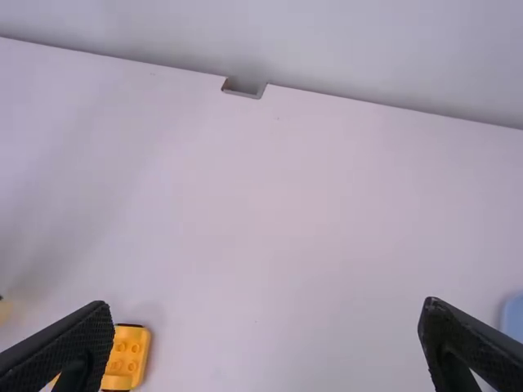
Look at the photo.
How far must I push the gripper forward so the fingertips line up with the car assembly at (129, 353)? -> Roughly 14.4 centimeters.
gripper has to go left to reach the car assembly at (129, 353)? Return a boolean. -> True
